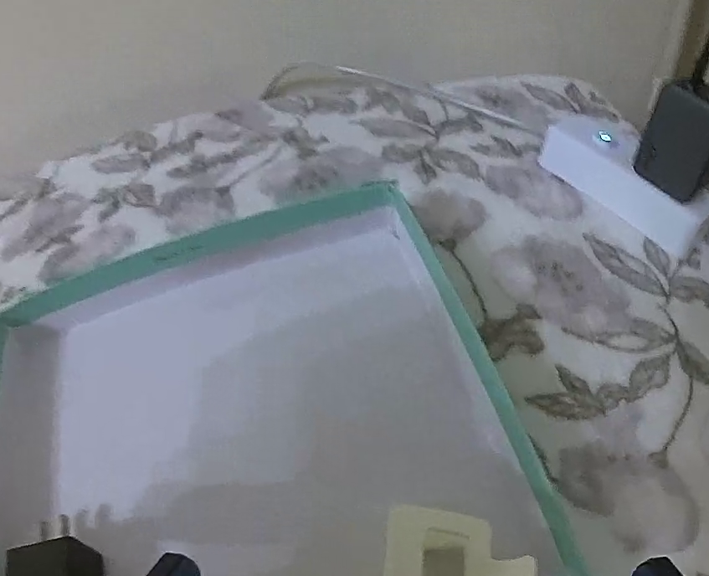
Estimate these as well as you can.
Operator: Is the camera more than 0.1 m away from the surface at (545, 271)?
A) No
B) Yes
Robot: B)
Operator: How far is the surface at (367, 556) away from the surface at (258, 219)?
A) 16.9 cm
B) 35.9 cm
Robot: A)
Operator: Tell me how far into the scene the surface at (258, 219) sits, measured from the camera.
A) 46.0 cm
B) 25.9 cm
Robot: B)
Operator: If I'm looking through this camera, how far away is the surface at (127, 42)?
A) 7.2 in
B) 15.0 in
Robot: B)
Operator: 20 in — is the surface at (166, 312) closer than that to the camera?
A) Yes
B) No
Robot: A)
